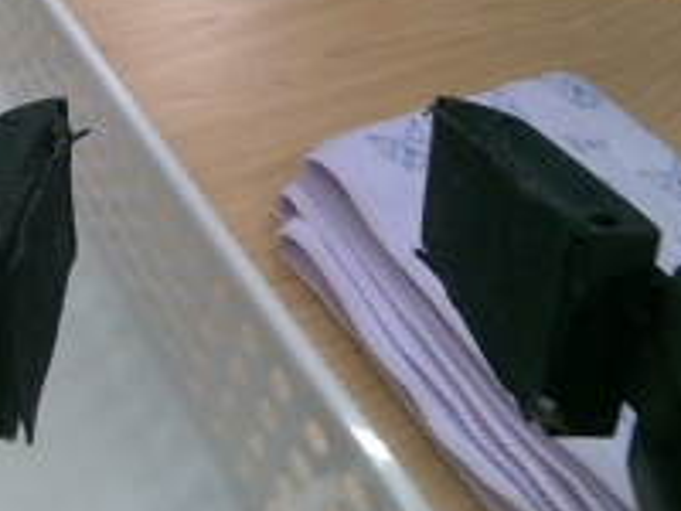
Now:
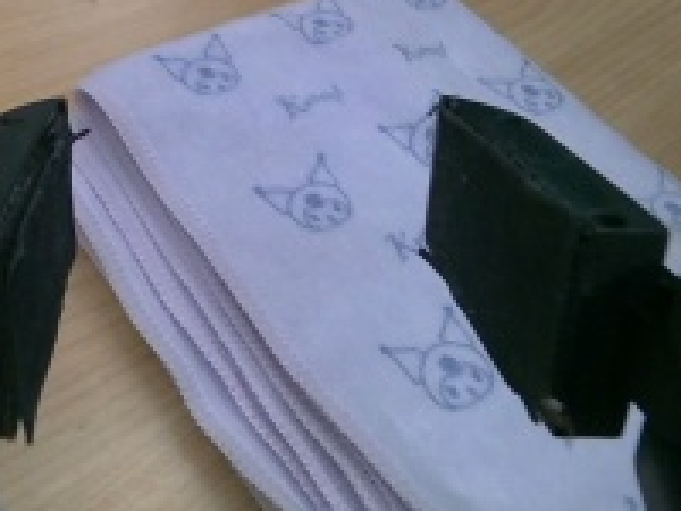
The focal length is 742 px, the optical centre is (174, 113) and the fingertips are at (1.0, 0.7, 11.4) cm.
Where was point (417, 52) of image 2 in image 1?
[584, 145]
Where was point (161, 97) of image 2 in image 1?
[379, 169]
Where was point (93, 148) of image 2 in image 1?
[319, 207]
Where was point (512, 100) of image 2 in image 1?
[669, 189]
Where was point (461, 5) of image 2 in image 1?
[614, 105]
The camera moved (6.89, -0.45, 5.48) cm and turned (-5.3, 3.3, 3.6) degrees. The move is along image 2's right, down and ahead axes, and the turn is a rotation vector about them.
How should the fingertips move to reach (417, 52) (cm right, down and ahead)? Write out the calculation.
In image 1: (584, 145)
Lens distortion: small
Without the rotation = (584, 145) rotated by (5.3, -3.3, -3.6) degrees = (530, 53)
Disparity in x = 530 − 417 = 113 px
Pixels from centre = 530 − 174 = 356 px
Depth = (focal length × move right − pixels from centre × move ahead) / disparity = (742 × 6.89 − 356 × 5.48) / 113 = (5112.38 − 1950.88) / 113 = 3161.5 / 113 = 28.0 cm
Right of the camera = (x − centre x) × depth / focal length = (417 − 174) × 28.0 / 742 = 9.2 cm
Down from the camera = (y − centre y) × depth / focal length = (52 − 113) × 28.0 / 742 = -2.3 cm
Offset = (right, down, depth) − fingertips = (9.2, -2.3, 28.0) − (1.0, 0.7, 11.4) = (8.2, -3.0, 16.6) cm
Would the fingertips close on that exact spot? no
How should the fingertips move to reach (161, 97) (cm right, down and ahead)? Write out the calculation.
In image 1: (379, 169)
Lens distortion: small
Without the rotation = (379, 169) rotated by (5.3, -3.3, -3.6) degrees = (334, 89)
Disparity in x = 334 − 161 = 173 px
Pixels from centre = 334 − 174 = 160 px
Depth = (focal length × move right − pixels from centre × move ahead) / disparity = (742 × 6.89 − 160 × 5.48) / 173 = (5112.38 − 876.8) / 173 = 4235.58 / 173 = 24.5 cm
Right of the camera = (x − centre x) × depth / focal length = (161 − 174) × 24.5 / 742 = -0.4 cm
Down from the camera = (y − centre y) × depth / focal length = (97 − 113) × 24.5 / 742 = -0.5 cm
Offset = (right, down, depth) − fingertips = (-0.4, -0.5, 24.5) − (1.0, 0.7, 11.4) = (-1.4, -1.2, 13.1) cm
Would the fingertips close on that exact spot? no
